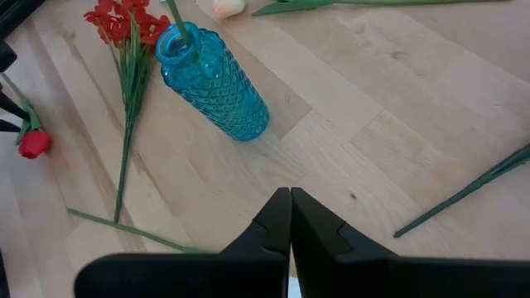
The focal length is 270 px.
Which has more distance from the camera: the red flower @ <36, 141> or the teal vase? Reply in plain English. I think the red flower.
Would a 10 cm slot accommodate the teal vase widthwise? Yes
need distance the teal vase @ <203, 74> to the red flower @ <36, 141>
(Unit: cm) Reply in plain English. 33.0 cm
